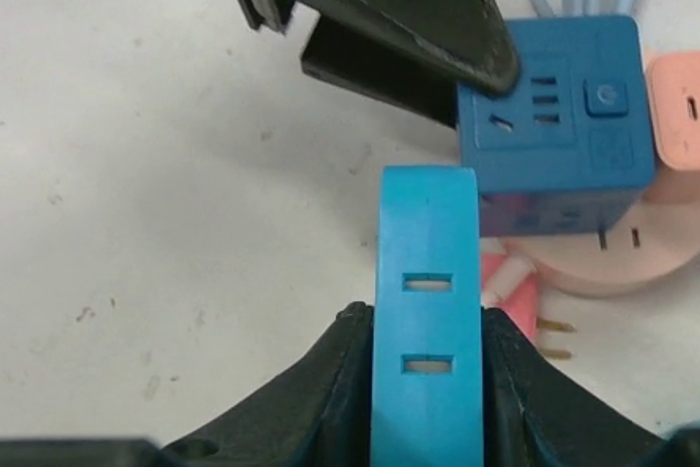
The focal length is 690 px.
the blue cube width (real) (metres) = 0.059
